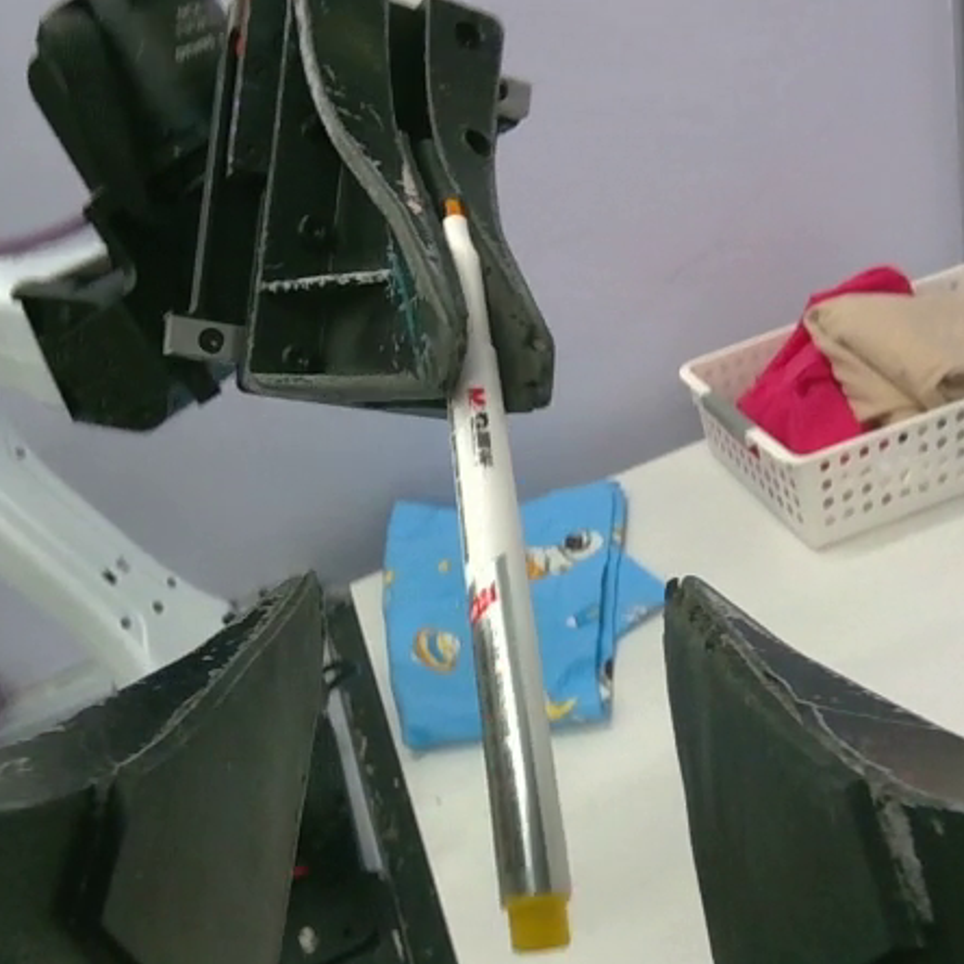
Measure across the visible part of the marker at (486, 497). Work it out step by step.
Physical span ≈ 13.2 cm
Opposite edges: (449, 200), (543, 950)
Apparent span = √((543 - 449)² + (950 - 200)²) = 756 px
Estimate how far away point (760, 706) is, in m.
0.094
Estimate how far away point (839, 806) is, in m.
0.072
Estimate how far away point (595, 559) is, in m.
0.730
